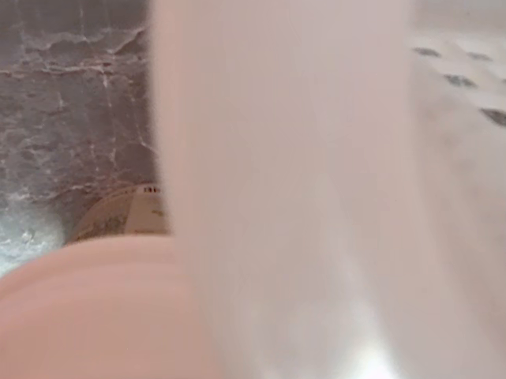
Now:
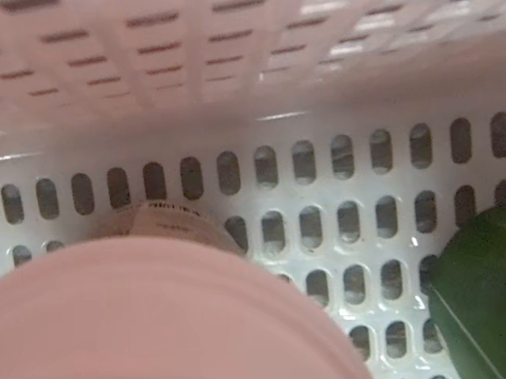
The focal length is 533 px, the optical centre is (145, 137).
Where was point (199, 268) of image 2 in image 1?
moved
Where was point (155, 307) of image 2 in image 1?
moved
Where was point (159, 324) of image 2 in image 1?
moved
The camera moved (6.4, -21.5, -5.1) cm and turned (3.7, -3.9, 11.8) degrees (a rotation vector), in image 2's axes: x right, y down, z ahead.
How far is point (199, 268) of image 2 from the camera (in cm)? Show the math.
Same point in image 1: it moved, so can't triangulate
Depth by eye: about 7.2 cm
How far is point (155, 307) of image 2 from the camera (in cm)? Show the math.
Same point in image 1: it moved, so can't triangulate
Depth by eye: about 6.7 cm
